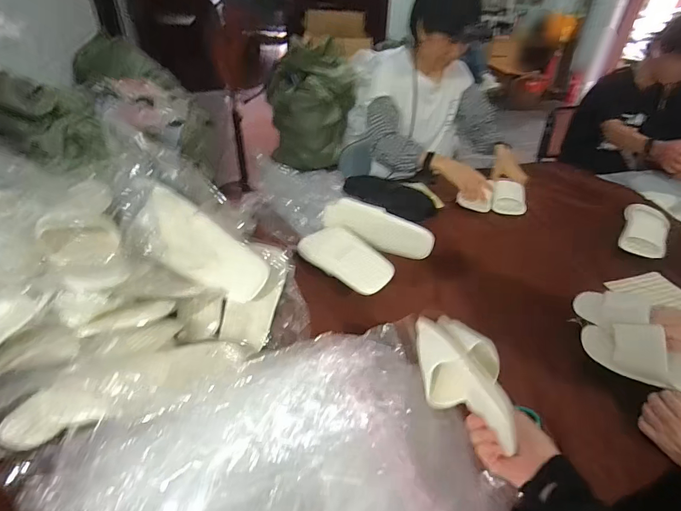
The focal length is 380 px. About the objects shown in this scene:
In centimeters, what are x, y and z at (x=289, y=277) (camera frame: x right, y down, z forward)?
(-9.5, 4.1, 74.4)

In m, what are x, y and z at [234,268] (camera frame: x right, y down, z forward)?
(-0.185, 0.024, 0.702)

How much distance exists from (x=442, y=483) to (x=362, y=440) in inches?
4.32

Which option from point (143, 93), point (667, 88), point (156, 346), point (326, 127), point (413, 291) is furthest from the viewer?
point (326, 127)

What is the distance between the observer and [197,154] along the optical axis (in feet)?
8.16

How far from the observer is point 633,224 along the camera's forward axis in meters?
0.95

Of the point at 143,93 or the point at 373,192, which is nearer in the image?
the point at 373,192

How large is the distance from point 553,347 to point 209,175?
2.34 meters

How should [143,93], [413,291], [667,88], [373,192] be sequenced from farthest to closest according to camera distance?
[143,93]
[667,88]
[373,192]
[413,291]

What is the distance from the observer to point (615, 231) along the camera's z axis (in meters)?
0.94

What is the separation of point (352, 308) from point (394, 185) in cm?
48.5

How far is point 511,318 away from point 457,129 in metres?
0.89

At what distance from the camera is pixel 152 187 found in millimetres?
778

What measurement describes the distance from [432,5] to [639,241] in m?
0.87

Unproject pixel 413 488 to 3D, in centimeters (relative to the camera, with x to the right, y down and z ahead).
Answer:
(8.7, 27.2, 44.2)

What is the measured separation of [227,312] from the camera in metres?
0.71

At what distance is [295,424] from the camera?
19.96 inches

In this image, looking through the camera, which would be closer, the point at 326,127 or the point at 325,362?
the point at 325,362

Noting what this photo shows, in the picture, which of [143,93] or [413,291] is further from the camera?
[143,93]

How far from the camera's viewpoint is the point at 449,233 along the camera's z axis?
1.01 m

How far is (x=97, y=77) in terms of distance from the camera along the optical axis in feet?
7.61

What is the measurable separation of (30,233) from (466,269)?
79.0 cm

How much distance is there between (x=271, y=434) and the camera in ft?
1.66
